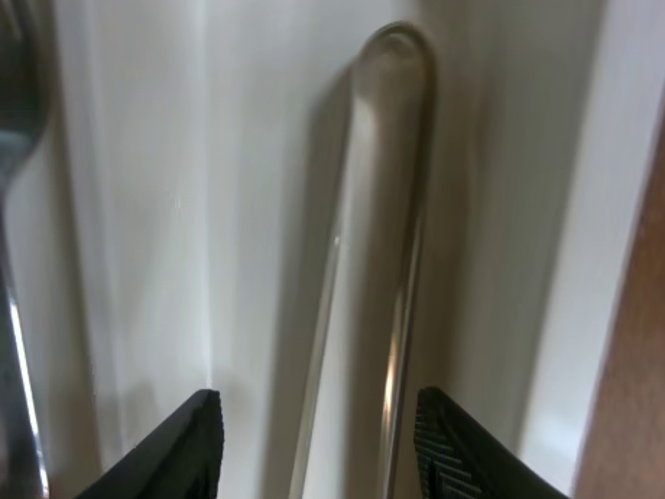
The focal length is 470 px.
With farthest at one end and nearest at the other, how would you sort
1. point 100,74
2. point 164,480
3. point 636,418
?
point 636,418
point 100,74
point 164,480

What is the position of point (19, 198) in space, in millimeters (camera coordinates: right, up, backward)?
(-92, 15, -134)

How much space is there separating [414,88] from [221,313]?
0.292 ft

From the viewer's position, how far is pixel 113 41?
12.4 cm

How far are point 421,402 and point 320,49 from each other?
96 millimetres

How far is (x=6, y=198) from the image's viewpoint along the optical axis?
5.27 inches

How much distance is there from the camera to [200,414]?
8.0cm

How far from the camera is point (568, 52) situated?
0.313 ft

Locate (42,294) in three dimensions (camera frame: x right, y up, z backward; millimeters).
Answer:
(-90, -14, -143)

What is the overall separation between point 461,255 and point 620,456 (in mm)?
112

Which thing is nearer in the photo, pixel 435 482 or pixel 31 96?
pixel 435 482

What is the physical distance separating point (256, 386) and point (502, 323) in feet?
0.27

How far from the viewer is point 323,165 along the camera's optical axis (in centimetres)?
13.8

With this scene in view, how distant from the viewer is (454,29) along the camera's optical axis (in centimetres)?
12.5

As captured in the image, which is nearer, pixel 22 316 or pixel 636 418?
pixel 22 316

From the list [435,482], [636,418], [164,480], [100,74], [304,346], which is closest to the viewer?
[164,480]

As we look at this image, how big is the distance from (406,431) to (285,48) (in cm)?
12.8

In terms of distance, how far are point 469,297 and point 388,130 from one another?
0.05 m

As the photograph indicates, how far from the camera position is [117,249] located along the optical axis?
14.0 centimetres

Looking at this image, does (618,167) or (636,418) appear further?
(636,418)

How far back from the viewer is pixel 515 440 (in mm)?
114

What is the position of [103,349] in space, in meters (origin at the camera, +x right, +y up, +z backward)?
(-0.074, -0.032, -0.149)

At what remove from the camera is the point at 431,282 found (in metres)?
0.15
